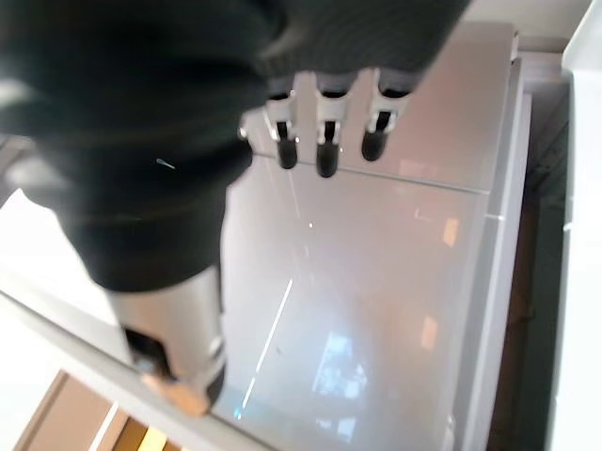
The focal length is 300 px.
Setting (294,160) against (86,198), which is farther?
(294,160)

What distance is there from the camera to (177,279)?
0.217 feet

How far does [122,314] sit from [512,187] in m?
0.66

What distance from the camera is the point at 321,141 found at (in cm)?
17.9

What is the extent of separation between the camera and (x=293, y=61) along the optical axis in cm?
6.5

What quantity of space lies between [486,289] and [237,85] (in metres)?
0.51

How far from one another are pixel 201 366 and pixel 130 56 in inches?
2.81

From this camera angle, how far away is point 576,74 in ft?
1.84

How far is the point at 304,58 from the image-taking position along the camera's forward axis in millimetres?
66

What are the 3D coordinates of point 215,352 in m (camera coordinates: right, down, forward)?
(-0.020, 0.031, 0.083)

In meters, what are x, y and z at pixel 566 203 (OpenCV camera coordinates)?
(0.425, -0.055, 0.450)

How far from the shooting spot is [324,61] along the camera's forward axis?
0.224ft

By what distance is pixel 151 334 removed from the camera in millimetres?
71

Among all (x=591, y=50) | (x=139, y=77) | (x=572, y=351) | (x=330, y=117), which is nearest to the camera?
(x=139, y=77)

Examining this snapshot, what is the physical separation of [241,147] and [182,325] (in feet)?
0.15

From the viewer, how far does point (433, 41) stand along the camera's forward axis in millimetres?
69

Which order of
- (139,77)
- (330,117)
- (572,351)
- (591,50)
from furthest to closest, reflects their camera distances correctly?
(591,50) → (572,351) → (330,117) → (139,77)

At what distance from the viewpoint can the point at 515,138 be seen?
59.7 cm

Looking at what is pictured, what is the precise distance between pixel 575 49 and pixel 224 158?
2.733 ft

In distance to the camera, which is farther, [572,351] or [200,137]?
[572,351]

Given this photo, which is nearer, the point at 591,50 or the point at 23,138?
the point at 23,138

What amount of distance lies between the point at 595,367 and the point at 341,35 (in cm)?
45.6

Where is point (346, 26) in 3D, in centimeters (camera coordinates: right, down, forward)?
(1.2, -4.3, 6.1)
